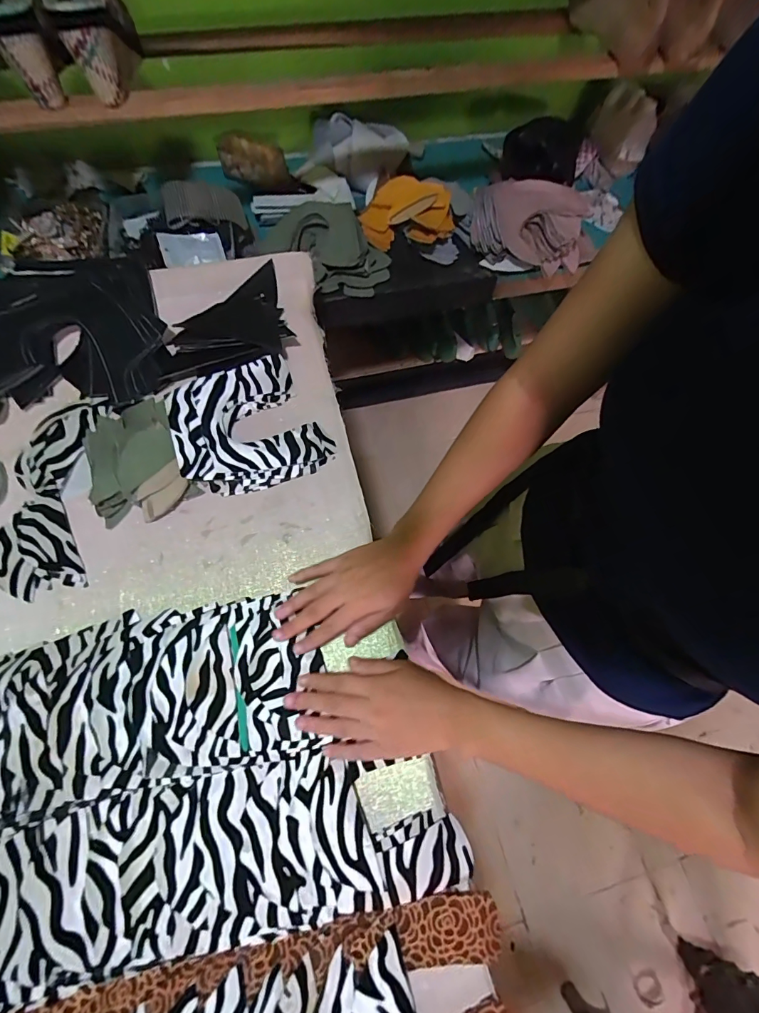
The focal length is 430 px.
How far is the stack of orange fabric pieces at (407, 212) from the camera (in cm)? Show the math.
Edges: (359, 215), (453, 215)
Actual size: about 17.5 cm
Size in the image = 453 - 359 = 94 px
Distance = focal length * actual size / size in the image = 430 * 17.5 / 94 = 80.1 cm
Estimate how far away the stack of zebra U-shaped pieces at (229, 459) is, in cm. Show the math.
Edges: (179, 471), (319, 426)
Actual size: about 17.7 cm
Size in the image = sqrt((319 - 179)^2 + (471 - 426)^2) = 147 px
Distance = focal length * actual size / size in the image = 430 * 17.7 / 147 = 51.8 cm
